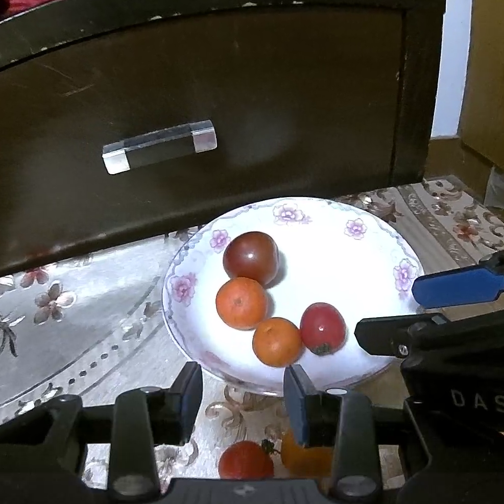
- Is the red tomato located at column 321, row 322 narrow enough to be grasped by fingers that can open only to 1.7 inches?
a: No
b: Yes
- b
- To move the white flowered plate located at column 341, row 258 onto the spot where the red tomato located at column 321, row 322 is, which way and how far in camera left/right, up/down and forward/back?
a: 1.2 inches left, 1.7 inches down, 2.6 inches back
b: 1.2 inches left, 1.7 inches up, 2.6 inches back
c: 1.2 inches right, 1.7 inches up, 2.6 inches back
d: 1.2 inches right, 1.7 inches down, 2.6 inches back
- a
